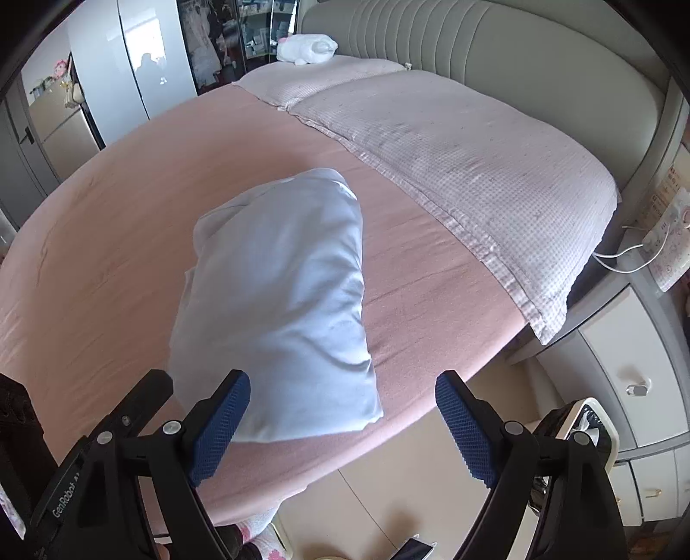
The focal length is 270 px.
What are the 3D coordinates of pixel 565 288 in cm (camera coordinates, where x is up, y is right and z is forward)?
(1.6, 26.0, 24.1)

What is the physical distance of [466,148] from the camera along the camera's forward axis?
1.044ft

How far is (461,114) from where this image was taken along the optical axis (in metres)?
0.363

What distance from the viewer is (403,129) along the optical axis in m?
0.374

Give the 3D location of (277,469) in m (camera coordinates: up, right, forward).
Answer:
(-0.135, -0.055, 0.184)

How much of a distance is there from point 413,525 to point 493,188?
29.58 inches

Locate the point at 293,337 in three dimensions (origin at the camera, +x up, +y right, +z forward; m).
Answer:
(-0.024, -0.035, 0.179)

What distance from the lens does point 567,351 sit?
21.70 inches

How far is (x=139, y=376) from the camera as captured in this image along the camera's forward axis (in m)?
0.216

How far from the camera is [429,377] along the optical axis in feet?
0.737

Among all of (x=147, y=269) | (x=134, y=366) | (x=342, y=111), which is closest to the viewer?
(x=134, y=366)

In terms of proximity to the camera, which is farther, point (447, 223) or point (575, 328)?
point (575, 328)

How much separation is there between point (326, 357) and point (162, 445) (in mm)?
130

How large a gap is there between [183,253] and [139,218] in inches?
7.04

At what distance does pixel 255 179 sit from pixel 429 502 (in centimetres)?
80.8

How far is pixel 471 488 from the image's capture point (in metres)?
0.540

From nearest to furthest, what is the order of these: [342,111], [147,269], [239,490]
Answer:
[239,490], [147,269], [342,111]

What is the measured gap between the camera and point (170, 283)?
27.7 centimetres

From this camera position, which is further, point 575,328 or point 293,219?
point 575,328

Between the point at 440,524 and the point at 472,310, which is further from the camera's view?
the point at 440,524

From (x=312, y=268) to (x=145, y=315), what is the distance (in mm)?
222

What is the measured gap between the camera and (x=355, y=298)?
203 mm

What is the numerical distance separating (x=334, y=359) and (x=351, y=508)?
1.946 ft
